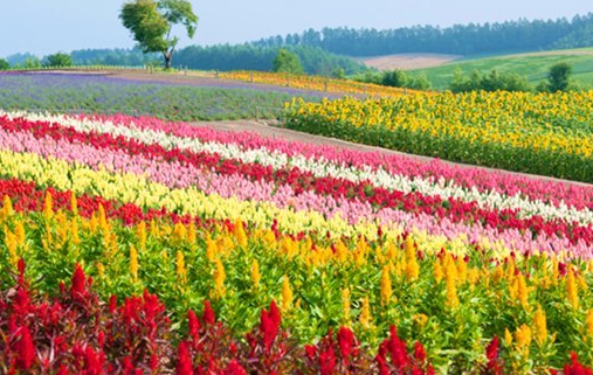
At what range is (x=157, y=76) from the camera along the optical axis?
54.9m

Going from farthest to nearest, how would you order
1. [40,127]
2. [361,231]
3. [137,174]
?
[40,127] → [137,174] → [361,231]

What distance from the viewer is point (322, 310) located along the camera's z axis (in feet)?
19.4

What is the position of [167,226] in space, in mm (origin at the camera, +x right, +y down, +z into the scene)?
(-1243, 373, 8009)

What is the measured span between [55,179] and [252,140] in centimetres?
734

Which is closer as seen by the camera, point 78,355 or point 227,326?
point 78,355

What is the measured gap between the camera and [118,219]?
350 inches

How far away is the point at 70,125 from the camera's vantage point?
18954mm

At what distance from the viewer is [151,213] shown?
31.9ft

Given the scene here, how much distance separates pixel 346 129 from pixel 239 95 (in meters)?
8.92

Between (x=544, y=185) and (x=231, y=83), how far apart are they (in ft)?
108

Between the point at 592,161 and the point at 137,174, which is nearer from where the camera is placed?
the point at 137,174

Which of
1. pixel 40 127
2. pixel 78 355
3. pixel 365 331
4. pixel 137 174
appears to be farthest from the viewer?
pixel 40 127

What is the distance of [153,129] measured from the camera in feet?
66.7

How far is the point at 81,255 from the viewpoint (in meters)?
7.01

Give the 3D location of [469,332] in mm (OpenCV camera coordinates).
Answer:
(1207, 1011, 5794)

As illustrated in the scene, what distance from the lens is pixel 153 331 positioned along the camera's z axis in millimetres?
5217

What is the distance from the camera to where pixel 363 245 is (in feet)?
22.9

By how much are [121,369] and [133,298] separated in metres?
0.71

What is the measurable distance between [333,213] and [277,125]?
1877 centimetres

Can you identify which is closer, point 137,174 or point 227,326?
point 227,326

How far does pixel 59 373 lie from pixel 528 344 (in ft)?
9.58

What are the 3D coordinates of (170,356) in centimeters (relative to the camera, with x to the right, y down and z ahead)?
(-82, 110, 539)
